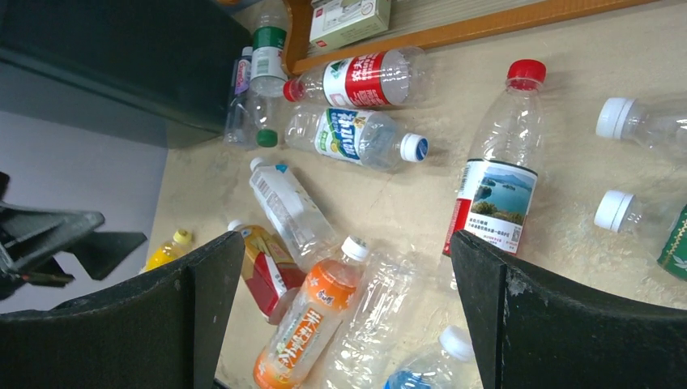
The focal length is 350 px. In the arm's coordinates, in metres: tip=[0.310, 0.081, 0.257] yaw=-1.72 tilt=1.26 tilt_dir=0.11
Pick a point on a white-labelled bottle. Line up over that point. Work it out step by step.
White-labelled bottle: pixel (387, 77)
Going straight down, the gripper lands at: (507, 268)
Error right in the picture ≈ -0.083 m
Error up in the picture ≈ 0.210 m
Picture right, in the arm's axes = (cos(yaw), sin(yaw)) = (cos(-1.72), sin(-1.72)) = (-0.149, -0.989)
Picture up, in the arm's axes = (-sin(yaw), cos(yaw)) = (0.989, -0.149)
Move = error right × picture right + error up × picture up = -0.083 × (-0.149, -0.989) + 0.210 × (0.989, -0.149) = (0.220, 0.051) m
Target = tip + move = (0.310, 0.081) + (0.220, 0.051) = (0.530, 0.132) m
Distance to move = √(0.220² + 0.051²) = 0.226 m
Lined up before moving (within 0.02 m)? 0.226 ≥ 0.02, so no
